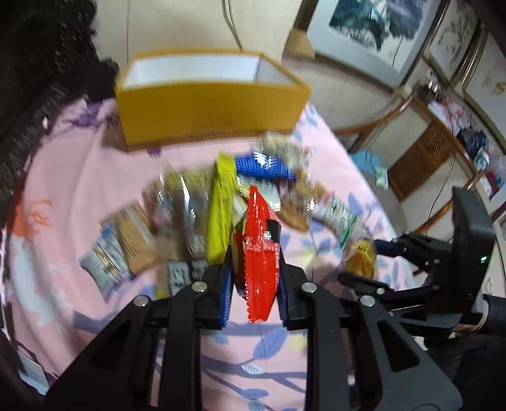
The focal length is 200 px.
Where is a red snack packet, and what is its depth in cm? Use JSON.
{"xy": [261, 251], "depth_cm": 9.1}
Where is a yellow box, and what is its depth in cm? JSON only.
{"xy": [176, 95], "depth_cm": 22.7}
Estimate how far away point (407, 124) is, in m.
0.75
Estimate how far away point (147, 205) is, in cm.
23.8
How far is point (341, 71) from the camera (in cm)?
58.1
